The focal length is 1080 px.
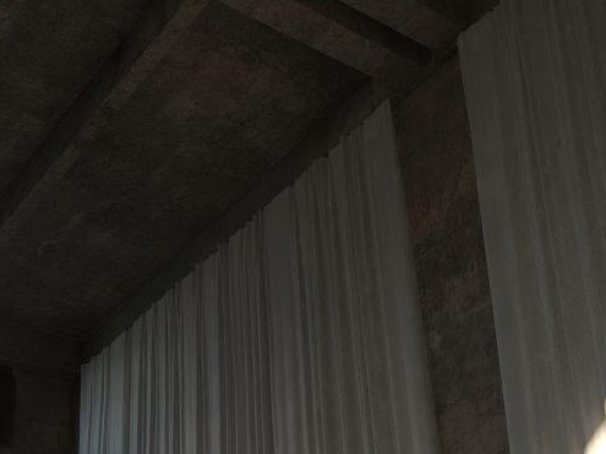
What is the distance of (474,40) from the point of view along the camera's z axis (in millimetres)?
11081

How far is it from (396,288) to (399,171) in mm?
1327

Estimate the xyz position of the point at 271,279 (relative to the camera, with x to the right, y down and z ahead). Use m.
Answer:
(-0.38, 0.64, 13.07)

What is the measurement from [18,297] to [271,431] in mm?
6063

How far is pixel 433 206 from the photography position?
11106 mm

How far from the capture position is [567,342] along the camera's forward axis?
28.6ft

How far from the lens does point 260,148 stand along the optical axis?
13856 millimetres

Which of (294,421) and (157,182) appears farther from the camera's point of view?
(157,182)

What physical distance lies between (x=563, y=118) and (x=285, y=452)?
472 centimetres

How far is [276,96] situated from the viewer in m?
13.1

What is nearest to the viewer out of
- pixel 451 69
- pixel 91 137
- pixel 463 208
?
pixel 463 208

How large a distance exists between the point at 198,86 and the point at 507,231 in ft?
15.1

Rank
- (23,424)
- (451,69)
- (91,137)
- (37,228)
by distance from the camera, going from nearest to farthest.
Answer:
(451,69), (91,137), (37,228), (23,424)

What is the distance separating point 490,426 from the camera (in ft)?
30.9

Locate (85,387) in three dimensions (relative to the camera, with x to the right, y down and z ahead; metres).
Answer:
(-3.39, 2.49, 16.87)

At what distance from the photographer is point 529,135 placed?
32.5 ft

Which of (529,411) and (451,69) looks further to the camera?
(451,69)

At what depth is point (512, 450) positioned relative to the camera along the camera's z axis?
8.85m

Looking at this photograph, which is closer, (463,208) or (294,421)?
(463,208)

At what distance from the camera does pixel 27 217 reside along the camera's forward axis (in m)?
13.9

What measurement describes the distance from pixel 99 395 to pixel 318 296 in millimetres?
5683

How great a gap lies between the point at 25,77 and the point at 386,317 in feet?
16.3

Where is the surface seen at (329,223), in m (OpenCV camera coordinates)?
(0.31, -0.03, 12.31)
